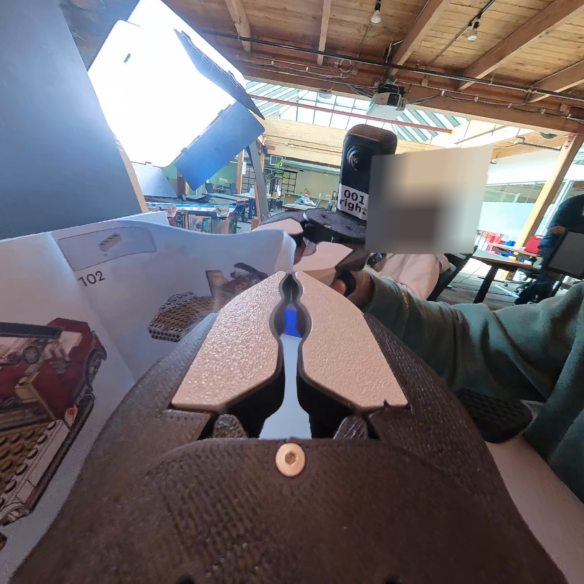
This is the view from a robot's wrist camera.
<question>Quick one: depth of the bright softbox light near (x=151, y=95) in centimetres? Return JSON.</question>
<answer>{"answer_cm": 38.9}</answer>
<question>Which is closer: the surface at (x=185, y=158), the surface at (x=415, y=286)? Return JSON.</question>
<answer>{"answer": "surface at (x=185, y=158)"}</answer>
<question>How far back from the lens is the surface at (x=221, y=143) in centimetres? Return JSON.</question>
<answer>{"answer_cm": 53.1}</answer>
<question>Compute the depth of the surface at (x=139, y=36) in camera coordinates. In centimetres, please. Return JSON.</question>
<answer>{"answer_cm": 30.4}</answer>
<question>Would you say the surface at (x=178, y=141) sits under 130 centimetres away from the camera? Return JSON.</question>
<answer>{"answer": true}</answer>
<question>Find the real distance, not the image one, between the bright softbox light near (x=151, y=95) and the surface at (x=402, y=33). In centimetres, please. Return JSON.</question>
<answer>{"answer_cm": 498.1}</answer>
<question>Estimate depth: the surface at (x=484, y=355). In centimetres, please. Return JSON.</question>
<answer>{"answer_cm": 40.1}</answer>
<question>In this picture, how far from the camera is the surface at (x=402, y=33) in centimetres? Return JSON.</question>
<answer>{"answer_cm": 352.8}</answer>
